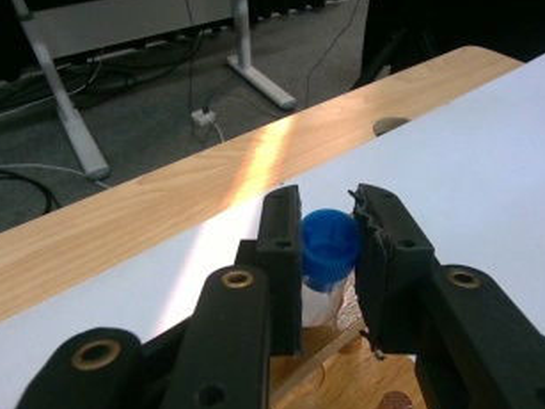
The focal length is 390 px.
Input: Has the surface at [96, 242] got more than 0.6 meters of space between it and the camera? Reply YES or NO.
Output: NO
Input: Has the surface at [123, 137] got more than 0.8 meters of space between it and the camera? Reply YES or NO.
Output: YES
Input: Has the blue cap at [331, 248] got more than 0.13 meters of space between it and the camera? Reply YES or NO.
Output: NO
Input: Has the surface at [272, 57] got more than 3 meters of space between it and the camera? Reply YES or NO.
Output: NO
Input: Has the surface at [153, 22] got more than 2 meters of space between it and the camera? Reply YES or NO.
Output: NO
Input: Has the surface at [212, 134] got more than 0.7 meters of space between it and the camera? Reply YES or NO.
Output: YES
